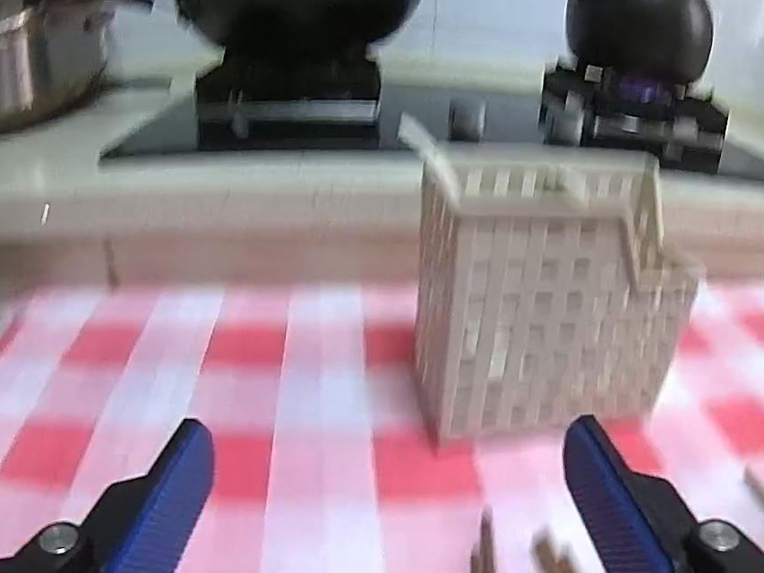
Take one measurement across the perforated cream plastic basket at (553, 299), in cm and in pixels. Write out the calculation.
Actual span ≈ 16.0 cm
Opposite edges: (558, 151), (559, 426)
Span in the image = √((559 − 558)² + (426 − 151)²) = 275 px
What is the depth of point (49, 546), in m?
0.067
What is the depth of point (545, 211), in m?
0.233
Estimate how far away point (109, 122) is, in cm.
61.0
